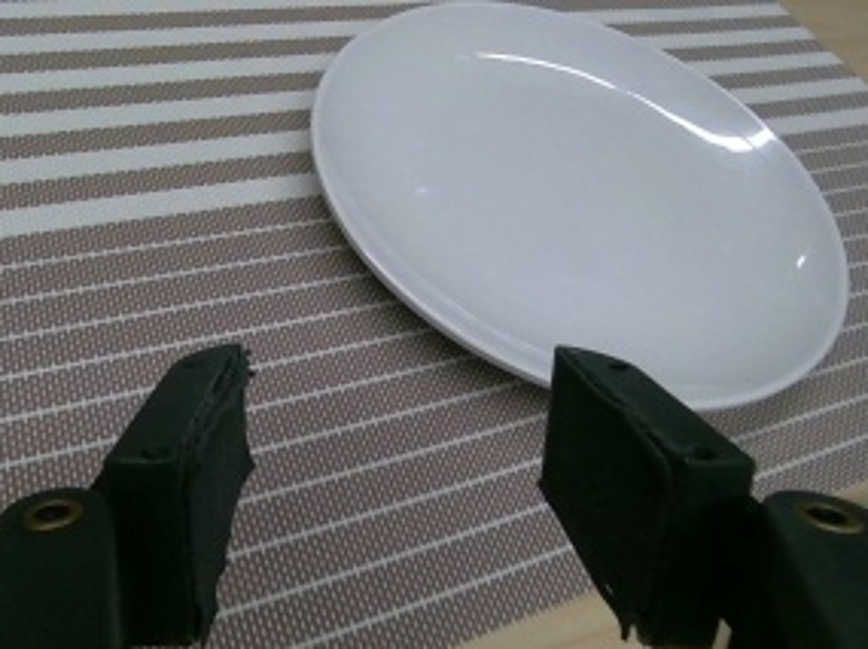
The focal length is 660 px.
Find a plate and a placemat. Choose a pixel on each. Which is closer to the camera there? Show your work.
Plate: pixel (574, 205), depth ~ 25.1 cm
Placemat: pixel (132, 239), depth ~ 21.0 cm
Depths: 21.0 < 25.1
Closer to the camera: placemat
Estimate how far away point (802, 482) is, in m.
0.208
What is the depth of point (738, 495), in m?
0.070
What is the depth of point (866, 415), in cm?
22.8
